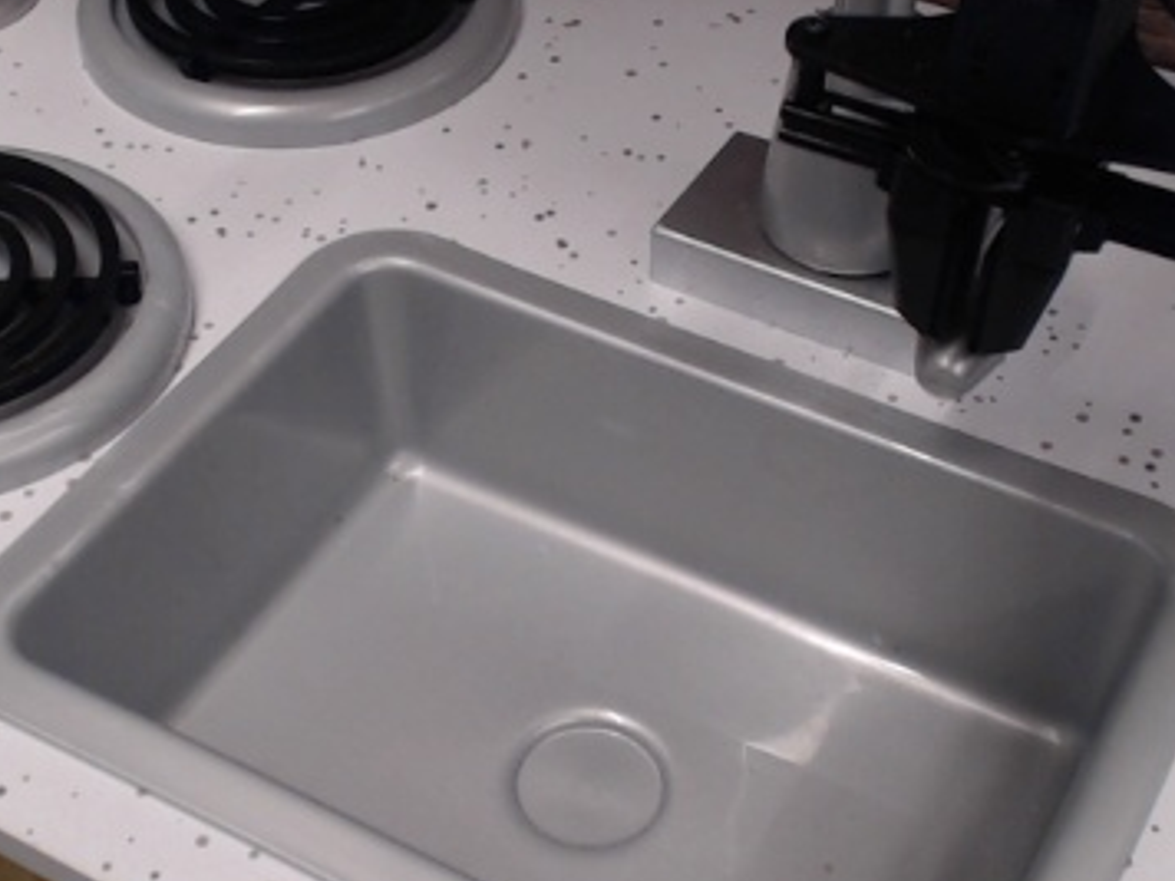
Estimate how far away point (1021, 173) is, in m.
0.426
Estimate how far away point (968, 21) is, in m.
0.396
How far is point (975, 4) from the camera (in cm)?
39.2
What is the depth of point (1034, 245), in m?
0.424
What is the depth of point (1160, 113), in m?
0.411
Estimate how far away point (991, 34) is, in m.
0.395
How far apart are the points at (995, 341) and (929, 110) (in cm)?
5.7
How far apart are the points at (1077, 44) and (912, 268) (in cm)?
7.2
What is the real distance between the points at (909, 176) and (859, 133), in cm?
1.7
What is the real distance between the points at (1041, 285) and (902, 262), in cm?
3.1
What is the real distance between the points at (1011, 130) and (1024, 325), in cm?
5.2
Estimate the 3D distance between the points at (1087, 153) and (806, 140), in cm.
6.5
